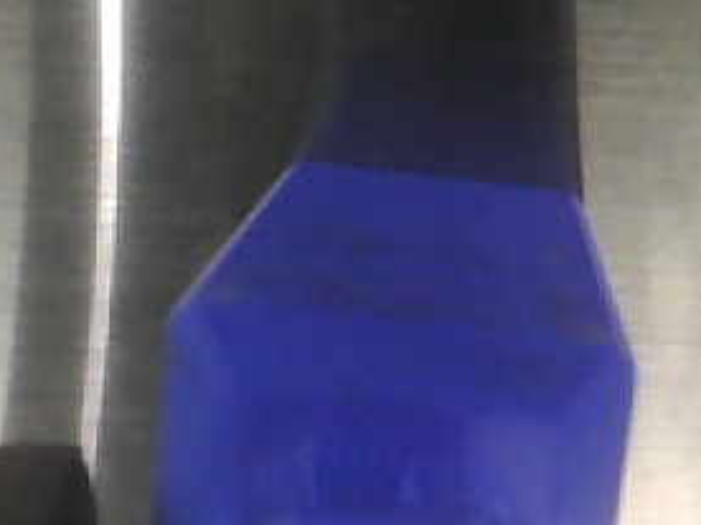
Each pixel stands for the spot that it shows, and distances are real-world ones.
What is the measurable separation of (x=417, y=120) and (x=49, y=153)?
0.056m

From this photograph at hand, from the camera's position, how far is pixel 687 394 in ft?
0.619

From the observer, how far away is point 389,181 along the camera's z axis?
0.171 metres

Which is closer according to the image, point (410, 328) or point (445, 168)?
point (410, 328)

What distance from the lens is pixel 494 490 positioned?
108 millimetres

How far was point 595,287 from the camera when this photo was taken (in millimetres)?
133

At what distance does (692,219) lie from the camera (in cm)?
18.2

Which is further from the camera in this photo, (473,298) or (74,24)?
(74,24)

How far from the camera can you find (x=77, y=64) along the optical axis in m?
0.187

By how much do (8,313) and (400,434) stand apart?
10.7 centimetres

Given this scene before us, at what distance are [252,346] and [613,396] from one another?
32 mm

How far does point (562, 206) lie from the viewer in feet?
0.567

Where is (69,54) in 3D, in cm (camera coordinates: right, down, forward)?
(-4.1, -3.1, 18.7)

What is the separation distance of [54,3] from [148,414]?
0.213 feet

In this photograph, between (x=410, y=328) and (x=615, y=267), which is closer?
(x=410, y=328)

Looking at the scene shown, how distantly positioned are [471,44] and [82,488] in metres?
0.094

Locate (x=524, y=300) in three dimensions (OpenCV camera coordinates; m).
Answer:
(0.017, 0.004, 0.124)

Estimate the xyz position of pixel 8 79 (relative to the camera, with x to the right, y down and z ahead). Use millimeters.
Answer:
(-50, -27, 189)

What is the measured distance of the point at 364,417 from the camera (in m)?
0.109

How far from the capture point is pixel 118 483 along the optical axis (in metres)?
0.205

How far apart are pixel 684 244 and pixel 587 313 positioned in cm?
6.7
